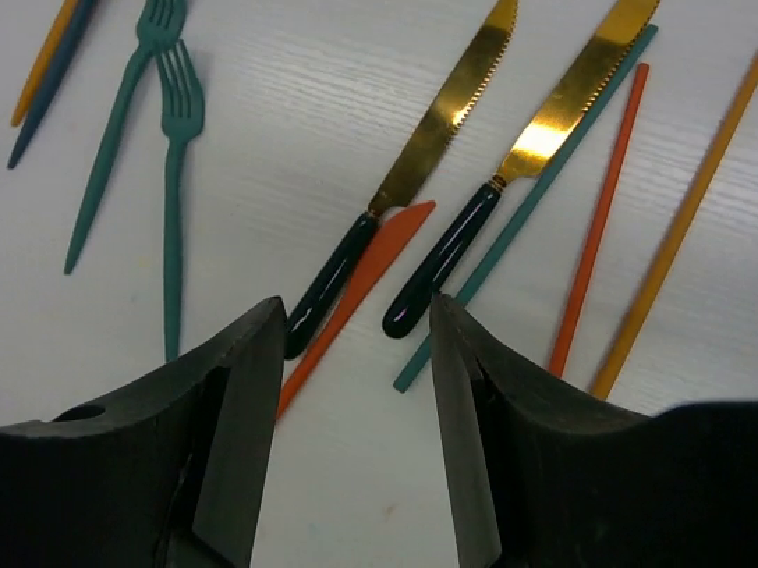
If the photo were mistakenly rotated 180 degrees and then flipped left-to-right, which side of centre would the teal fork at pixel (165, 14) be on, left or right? left
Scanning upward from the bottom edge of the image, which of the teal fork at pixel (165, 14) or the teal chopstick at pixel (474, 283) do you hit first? the teal chopstick
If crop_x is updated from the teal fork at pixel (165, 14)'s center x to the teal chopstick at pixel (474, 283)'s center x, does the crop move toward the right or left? right
